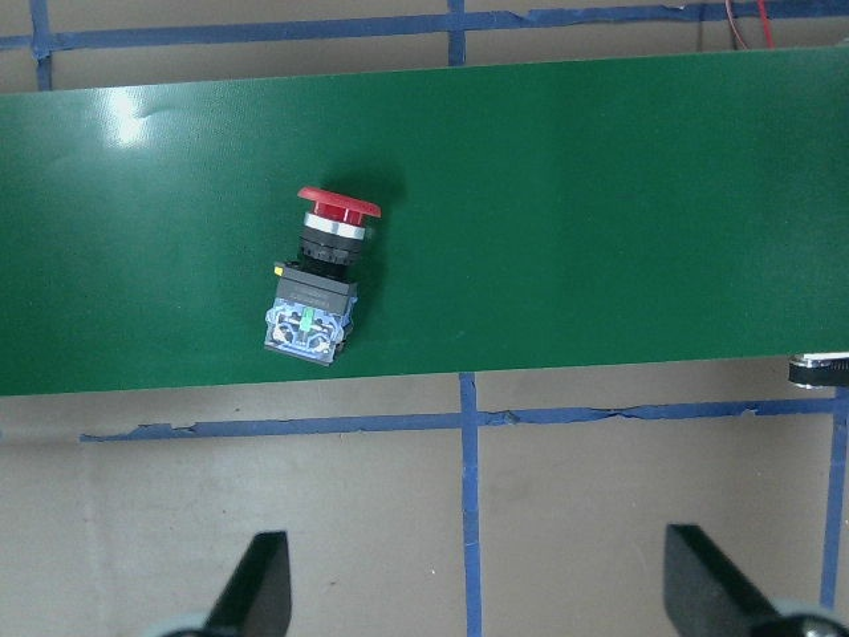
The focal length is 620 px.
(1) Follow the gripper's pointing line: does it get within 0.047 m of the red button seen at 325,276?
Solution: no
